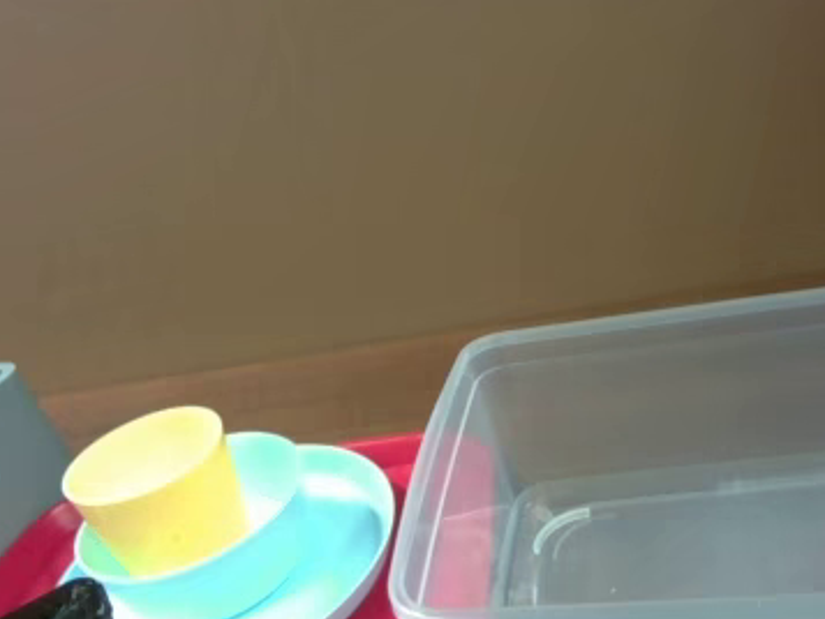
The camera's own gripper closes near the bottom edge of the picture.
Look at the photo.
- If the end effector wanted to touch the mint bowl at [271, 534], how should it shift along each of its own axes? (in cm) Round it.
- 10 cm to the left, 16 cm down and 21 cm forward.
